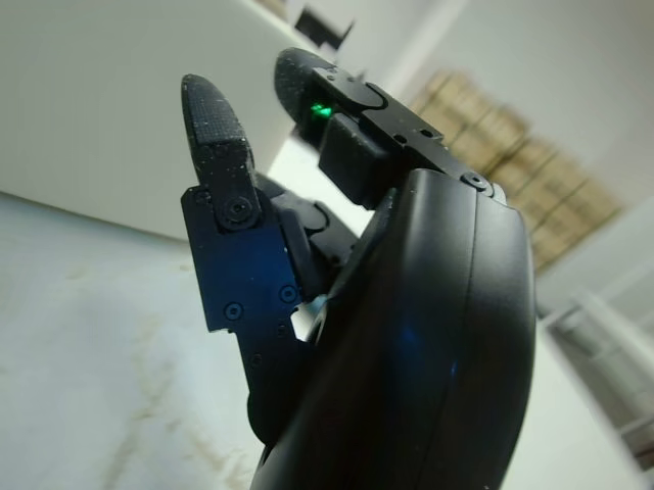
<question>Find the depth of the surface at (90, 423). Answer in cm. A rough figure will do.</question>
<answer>About 13 centimetres.</answer>
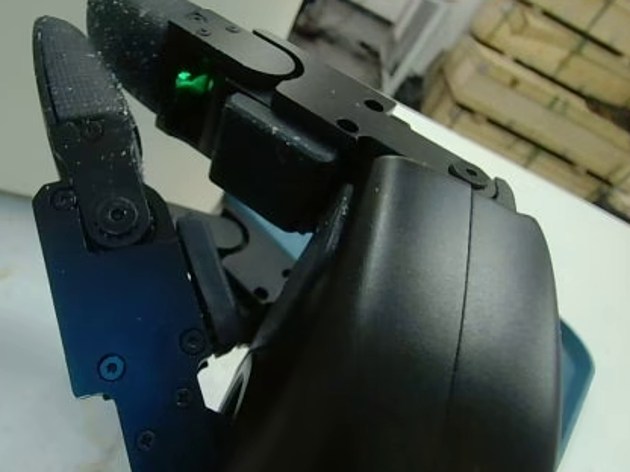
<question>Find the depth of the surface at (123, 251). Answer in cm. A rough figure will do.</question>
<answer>About 7 centimetres.</answer>
